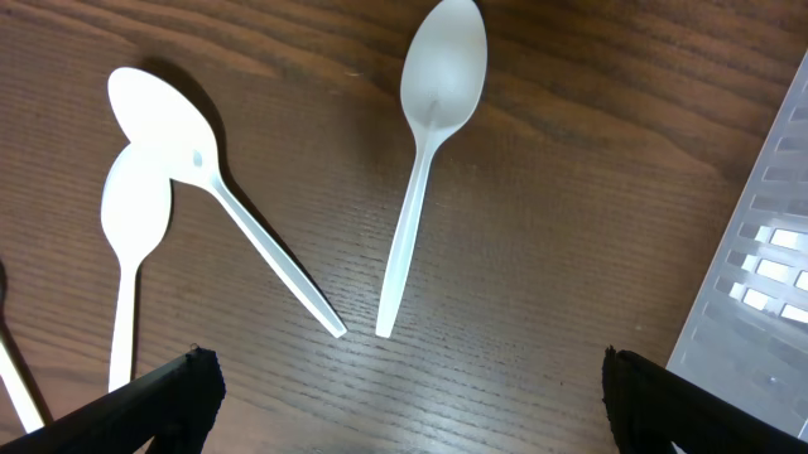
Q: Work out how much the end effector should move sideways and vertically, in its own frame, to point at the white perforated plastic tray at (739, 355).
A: Right 14.4 cm, down 5.4 cm.
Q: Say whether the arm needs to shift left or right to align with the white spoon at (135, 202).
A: Left.
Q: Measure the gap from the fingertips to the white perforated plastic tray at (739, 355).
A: 16.6 cm.
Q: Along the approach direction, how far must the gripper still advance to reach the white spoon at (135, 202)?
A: 12.7 cm.
